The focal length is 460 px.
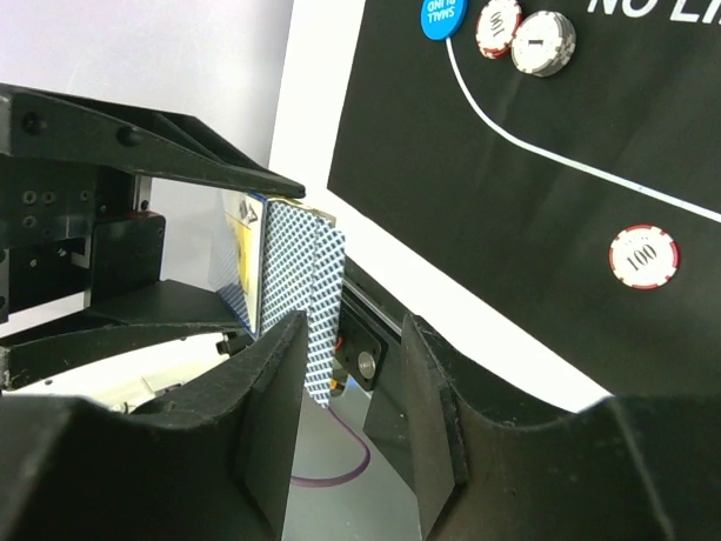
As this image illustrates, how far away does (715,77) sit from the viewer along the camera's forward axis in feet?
0.815

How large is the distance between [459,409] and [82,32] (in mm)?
648

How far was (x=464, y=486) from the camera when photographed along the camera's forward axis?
0.065 meters

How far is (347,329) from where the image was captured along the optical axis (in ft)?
1.797

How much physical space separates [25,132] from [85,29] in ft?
1.613

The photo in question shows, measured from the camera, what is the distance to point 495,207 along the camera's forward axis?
1.231 ft

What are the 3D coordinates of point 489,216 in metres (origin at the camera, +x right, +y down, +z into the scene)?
(0.107, -0.044, 0.380)

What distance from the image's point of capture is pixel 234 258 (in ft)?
0.764

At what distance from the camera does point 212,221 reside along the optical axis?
73.9cm

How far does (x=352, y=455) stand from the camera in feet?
1.898

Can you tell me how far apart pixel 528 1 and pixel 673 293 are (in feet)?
0.751

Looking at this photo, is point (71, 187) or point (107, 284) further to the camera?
point (107, 284)

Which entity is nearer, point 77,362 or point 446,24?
point 77,362

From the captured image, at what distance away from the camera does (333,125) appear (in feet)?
1.810

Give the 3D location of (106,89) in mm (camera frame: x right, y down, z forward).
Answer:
(-320, -227, 576)

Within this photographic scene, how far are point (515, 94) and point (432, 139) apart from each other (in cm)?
9.3

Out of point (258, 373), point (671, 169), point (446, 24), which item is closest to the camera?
point (258, 373)

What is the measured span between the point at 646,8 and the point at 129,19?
55.3cm

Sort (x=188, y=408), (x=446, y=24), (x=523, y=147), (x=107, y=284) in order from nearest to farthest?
(x=188, y=408), (x=107, y=284), (x=523, y=147), (x=446, y=24)

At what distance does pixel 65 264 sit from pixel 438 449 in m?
0.201

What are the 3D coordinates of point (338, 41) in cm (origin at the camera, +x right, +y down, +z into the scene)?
(-2.6, -26.5, 53.0)

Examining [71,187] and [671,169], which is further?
[671,169]

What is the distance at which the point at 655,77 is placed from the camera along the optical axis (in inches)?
10.70
